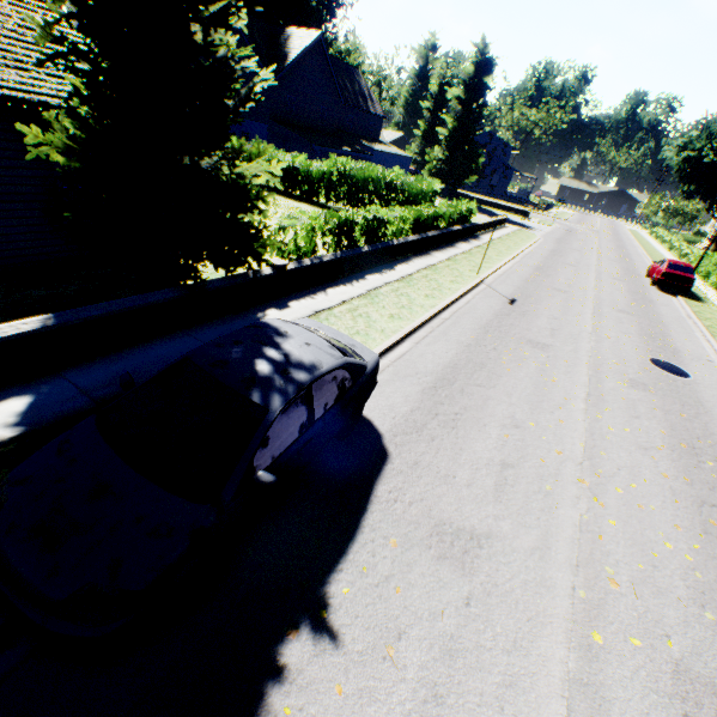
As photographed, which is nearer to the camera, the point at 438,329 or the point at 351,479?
the point at 351,479

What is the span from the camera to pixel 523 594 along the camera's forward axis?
4530 millimetres

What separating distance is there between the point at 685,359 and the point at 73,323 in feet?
55.8

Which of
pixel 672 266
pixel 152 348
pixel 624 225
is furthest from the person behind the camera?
pixel 624 225

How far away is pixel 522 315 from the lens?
1337 centimetres

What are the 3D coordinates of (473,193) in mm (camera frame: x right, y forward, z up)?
(18755, 61763, 27016)

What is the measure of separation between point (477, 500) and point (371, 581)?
2.09 meters

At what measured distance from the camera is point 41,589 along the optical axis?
289 centimetres

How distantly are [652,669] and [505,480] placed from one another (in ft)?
8.24

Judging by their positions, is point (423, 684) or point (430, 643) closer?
point (423, 684)

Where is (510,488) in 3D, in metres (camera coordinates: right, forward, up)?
(2.34, 5.95, -2.00)

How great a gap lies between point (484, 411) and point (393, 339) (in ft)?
9.23

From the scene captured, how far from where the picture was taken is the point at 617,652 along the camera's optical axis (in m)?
4.19

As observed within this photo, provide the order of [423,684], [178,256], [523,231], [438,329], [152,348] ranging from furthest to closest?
[523,231], [438,329], [178,256], [152,348], [423,684]

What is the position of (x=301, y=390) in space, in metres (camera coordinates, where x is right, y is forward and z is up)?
(-0.66, 4.40, -0.36)

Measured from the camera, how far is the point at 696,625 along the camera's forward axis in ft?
15.3

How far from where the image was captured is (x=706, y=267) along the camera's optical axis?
29677 millimetres

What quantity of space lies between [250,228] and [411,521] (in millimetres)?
6530

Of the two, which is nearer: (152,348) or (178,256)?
(152,348)

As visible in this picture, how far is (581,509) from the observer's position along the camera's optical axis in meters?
5.89

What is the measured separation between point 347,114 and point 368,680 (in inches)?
1857

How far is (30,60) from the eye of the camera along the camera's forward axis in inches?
300

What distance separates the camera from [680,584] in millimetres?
5110
